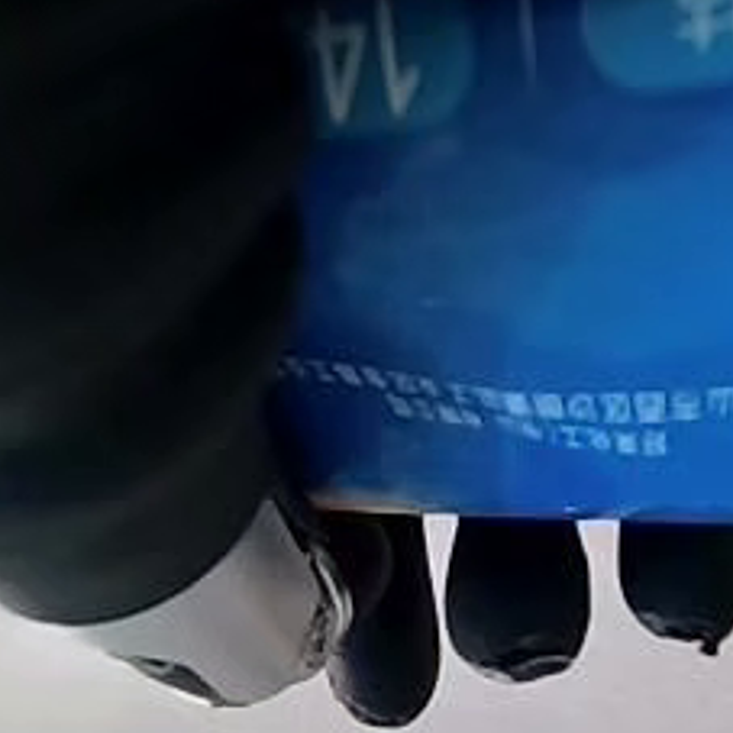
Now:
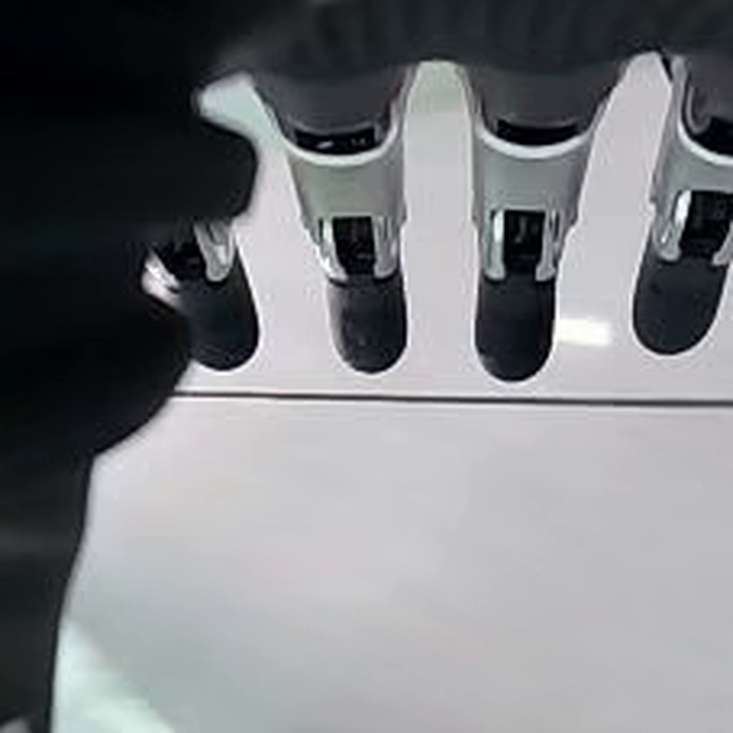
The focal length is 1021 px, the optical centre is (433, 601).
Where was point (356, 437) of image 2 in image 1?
hidden
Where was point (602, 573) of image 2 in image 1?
hidden
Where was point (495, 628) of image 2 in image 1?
hidden
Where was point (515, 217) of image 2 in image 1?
moved
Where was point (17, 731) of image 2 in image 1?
on the gripper
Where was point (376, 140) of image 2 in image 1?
moved
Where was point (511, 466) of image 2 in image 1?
hidden
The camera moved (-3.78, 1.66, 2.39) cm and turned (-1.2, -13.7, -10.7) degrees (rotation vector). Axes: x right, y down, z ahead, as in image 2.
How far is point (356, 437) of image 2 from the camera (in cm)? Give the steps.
Same point in image 1: hidden, so can't triangulate
Estimated depth ≈ 84.6 cm
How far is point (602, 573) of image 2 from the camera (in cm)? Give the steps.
Same point in image 1: hidden, so can't triangulate
Estimated depth ≈ 79.5 cm
